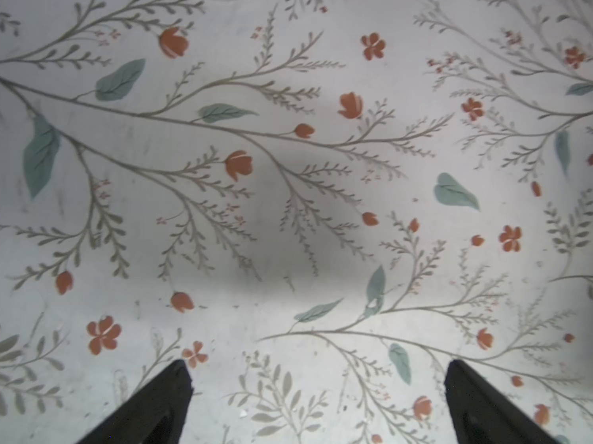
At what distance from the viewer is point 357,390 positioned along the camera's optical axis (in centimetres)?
14.4

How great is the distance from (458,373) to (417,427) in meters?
0.087

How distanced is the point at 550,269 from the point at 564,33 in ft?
0.507

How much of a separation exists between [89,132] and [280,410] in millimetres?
169

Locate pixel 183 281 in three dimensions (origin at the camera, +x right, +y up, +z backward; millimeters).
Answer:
(-58, -29, -144)

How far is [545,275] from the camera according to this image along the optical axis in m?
0.156

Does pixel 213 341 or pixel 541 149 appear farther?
pixel 541 149

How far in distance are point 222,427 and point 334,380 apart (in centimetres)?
6.1

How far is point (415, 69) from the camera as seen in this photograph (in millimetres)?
162

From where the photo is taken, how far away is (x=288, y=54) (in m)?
0.158

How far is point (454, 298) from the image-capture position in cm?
15.1

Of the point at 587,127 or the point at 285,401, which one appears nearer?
the point at 285,401

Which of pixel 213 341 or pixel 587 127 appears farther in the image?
pixel 587 127

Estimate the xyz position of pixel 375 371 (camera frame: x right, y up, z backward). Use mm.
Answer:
(45, -78, -145)

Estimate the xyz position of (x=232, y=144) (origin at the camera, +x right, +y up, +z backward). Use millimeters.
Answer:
(-35, 40, -152)

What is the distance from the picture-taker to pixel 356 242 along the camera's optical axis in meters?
0.151

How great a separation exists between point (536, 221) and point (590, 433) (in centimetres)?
12.5

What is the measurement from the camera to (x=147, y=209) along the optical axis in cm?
14.6

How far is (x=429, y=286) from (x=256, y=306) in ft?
0.326

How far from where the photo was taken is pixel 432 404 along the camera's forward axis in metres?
0.146

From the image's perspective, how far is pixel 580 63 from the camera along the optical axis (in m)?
0.170
